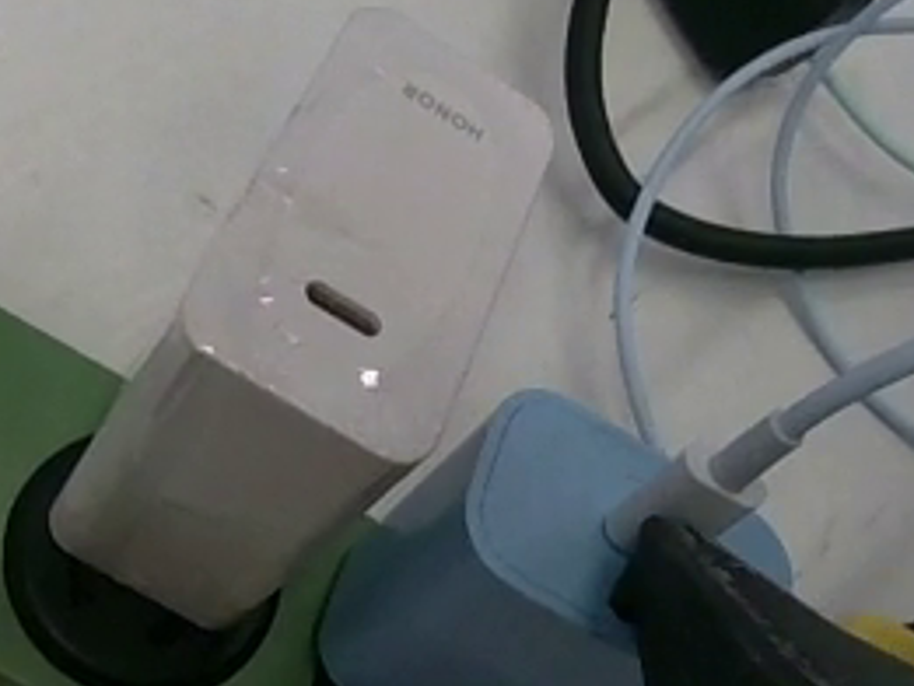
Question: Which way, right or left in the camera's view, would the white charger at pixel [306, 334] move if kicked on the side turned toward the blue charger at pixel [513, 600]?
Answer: left

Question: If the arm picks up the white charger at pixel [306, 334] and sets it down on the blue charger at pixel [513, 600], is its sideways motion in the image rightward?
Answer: yes

